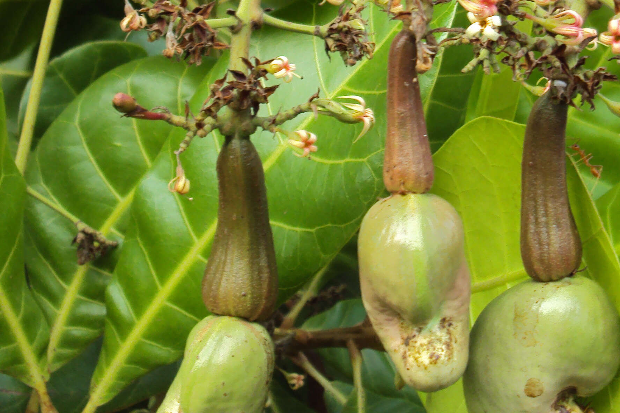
Prompt: Depth reading at the green cashew nut at (416, 285)?
Response: That's 20.7 cm.

Prompt: i need the depth for the cashew fruit cluster at (544, 321)
Response: I'd estimate 21.3 cm.

Prompt: How far is the spot at (494, 181) from where the picture was taken?
Response: It's roughly 24.7 cm from the lens.

Prompt: Which has the larger depth value, the spot at (561, 316) or the spot at (479, 160)?
Response: The spot at (479, 160) is the farther one.

Prompt: Let me know the depth of the glossy green leaf at (294, 209).
Response: The camera is 25.8 cm from the glossy green leaf at (294, 209).

